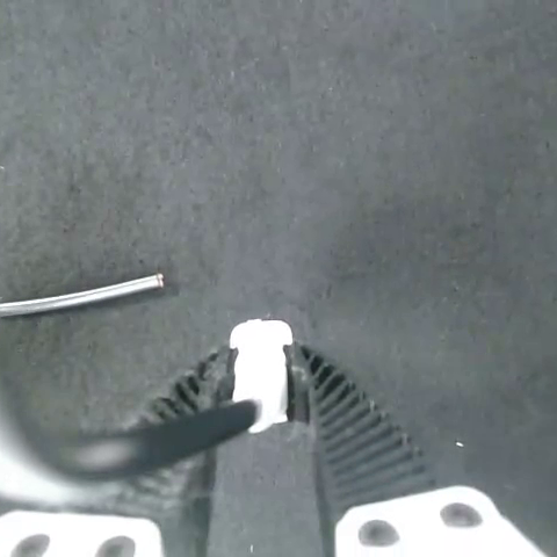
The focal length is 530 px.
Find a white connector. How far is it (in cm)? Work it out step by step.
Location: (260, 341)
Endpoints: (234, 376), (287, 376)
Size in the image = 287 - 234 = 53 px
Actual size ≈ 1.2 cm
Distance = focal length * actual size / size in the image = 530 * 1.2 / 53 = 12.0 cm
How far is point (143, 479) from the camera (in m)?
0.081
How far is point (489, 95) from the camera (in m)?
0.176
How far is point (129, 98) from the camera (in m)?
0.169
